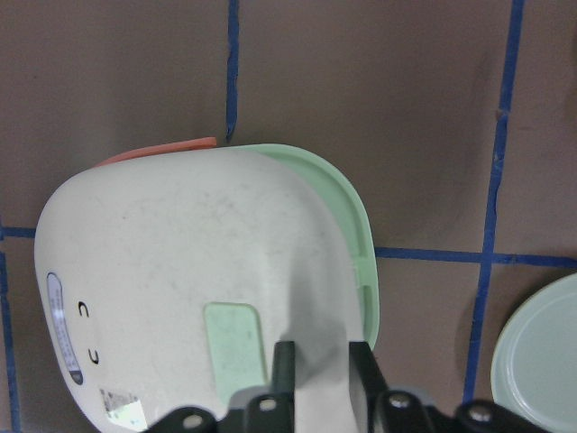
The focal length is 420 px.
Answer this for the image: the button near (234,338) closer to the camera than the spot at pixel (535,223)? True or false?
True

